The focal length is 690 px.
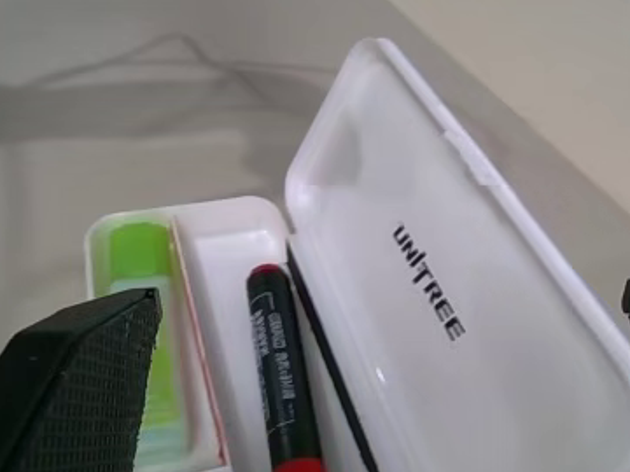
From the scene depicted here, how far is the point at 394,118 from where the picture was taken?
268mm

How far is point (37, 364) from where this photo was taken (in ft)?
0.231

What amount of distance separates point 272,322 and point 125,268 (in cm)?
6.8

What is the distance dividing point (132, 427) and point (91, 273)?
0.218 metres

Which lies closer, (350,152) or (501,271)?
(501,271)

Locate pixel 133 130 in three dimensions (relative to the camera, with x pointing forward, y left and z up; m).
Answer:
(0.414, 0.107, 0.062)

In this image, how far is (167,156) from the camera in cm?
39.8

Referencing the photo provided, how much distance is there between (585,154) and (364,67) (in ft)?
0.735

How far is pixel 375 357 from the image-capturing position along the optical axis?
0.262m

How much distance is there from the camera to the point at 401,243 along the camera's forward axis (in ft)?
0.851

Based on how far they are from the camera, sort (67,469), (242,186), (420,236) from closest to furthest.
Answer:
(67,469) < (420,236) < (242,186)

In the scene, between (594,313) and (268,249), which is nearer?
(594,313)

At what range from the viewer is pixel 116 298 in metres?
0.098

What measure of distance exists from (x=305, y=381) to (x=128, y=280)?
0.087 metres

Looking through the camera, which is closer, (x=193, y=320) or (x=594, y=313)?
(x=594, y=313)

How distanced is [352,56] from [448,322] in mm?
123

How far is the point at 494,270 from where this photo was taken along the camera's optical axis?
21.5 cm

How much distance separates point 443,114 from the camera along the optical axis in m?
0.241

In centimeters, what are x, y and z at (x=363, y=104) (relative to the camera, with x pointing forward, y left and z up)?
(28.8, -2.0, 5.5)

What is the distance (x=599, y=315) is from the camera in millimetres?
177

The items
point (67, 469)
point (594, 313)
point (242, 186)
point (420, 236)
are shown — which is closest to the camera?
point (67, 469)

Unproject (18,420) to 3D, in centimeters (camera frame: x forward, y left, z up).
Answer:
(6.3, 2.7, -1.7)

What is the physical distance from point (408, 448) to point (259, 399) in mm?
67
